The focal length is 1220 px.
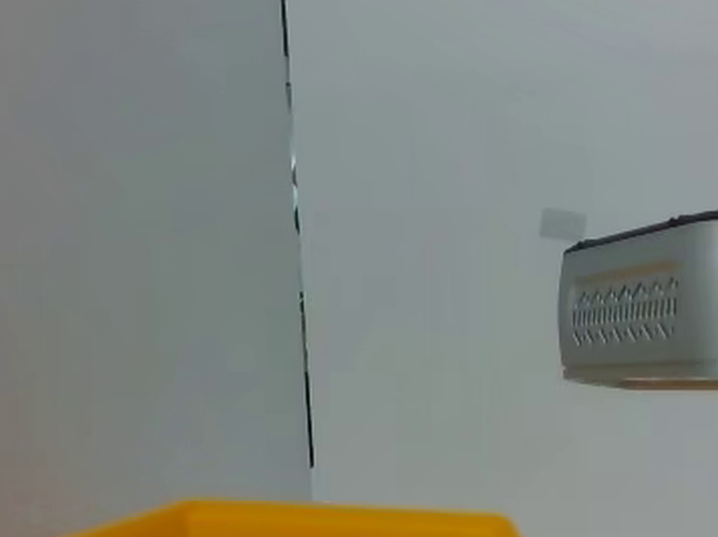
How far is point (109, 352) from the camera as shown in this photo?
0.70 metres

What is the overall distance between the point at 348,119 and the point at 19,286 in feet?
1.14

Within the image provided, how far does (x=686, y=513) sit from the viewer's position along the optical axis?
32.89 inches

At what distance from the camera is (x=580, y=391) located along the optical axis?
858mm

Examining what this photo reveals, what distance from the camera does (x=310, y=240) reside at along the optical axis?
92.8cm

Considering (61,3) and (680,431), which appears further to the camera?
(680,431)

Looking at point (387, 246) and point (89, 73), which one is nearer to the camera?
point (89, 73)

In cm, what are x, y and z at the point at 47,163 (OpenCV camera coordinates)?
(-17.0, -5.8, 66.4)

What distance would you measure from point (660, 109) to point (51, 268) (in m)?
0.42

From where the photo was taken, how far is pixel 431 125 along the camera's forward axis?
0.89 meters

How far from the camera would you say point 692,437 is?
0.83 meters

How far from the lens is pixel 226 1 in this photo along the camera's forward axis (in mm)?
852

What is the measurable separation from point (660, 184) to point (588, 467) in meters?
0.20

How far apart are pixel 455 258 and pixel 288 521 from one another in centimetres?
32.6

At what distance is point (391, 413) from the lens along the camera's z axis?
91.0cm

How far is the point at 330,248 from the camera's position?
92.2 cm

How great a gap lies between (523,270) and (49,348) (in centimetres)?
35.8

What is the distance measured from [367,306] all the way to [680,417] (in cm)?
23.2

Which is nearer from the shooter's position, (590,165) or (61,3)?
(61,3)

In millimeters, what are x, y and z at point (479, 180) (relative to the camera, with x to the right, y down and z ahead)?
(84, -62, 879)

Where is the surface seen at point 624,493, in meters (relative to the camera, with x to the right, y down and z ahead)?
(0.180, 0.154, 0.850)
